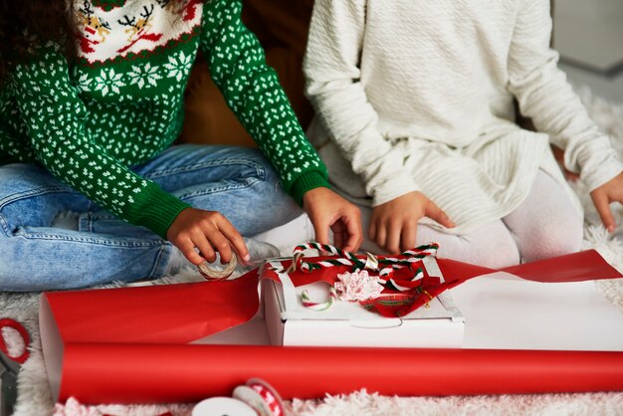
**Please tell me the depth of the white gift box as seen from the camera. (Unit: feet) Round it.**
approximately 4ft

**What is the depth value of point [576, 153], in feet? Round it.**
approximately 6ft

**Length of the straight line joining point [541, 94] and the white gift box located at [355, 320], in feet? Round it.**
approximately 2ft

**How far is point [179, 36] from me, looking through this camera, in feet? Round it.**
approximately 5ft

